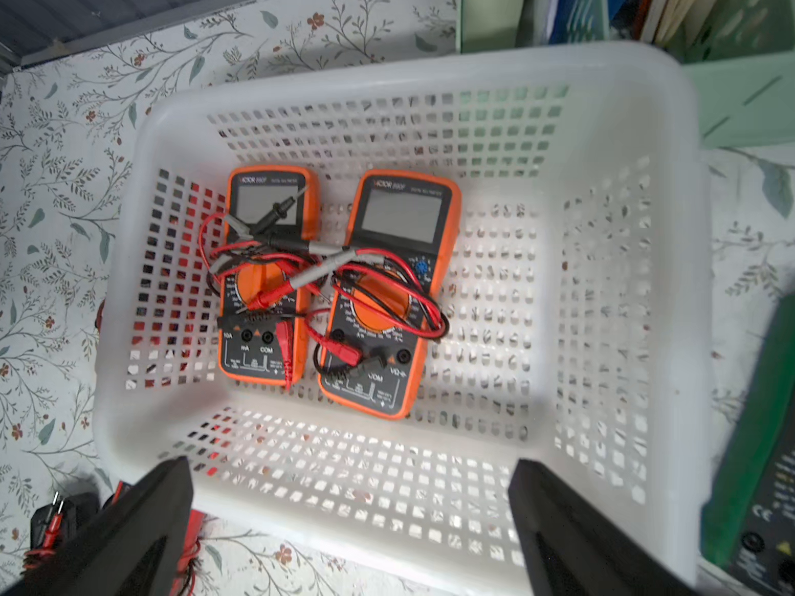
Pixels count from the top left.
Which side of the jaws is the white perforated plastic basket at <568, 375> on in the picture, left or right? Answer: right
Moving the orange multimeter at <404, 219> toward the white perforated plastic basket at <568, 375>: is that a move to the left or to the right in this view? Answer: right
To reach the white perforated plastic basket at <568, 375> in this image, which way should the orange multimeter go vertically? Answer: down
